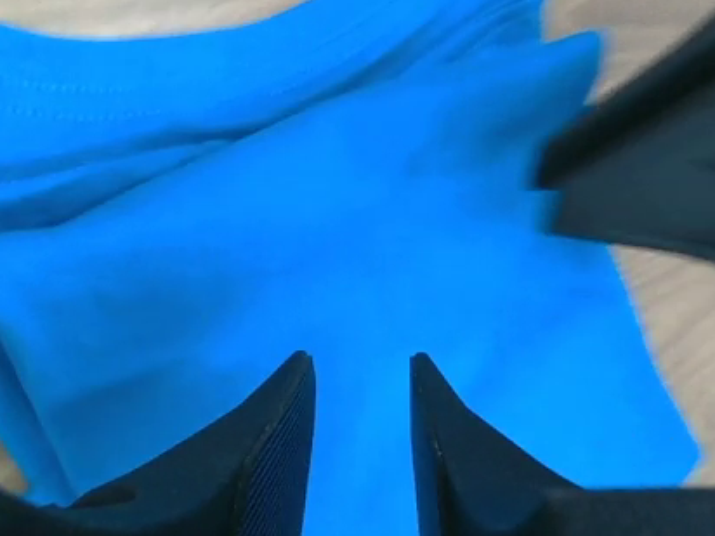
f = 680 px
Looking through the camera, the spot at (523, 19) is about 26cm away.
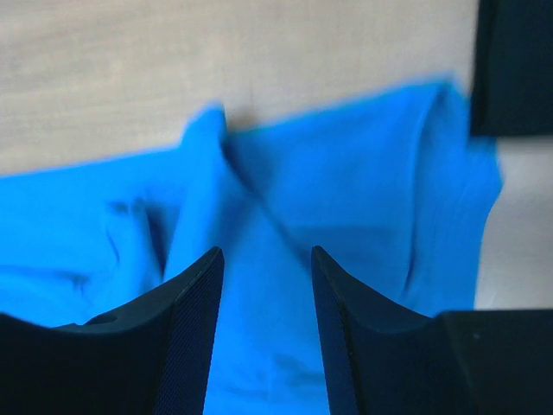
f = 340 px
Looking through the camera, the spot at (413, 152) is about 17cm away.
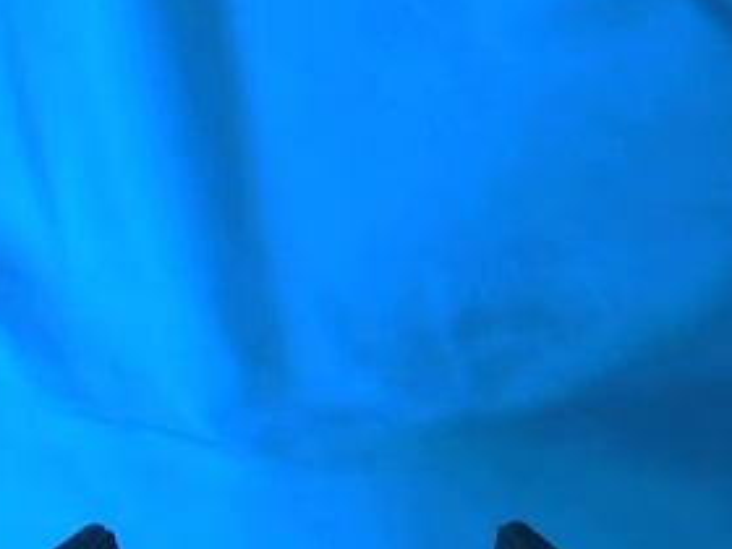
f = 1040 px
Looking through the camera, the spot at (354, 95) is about 18cm away.
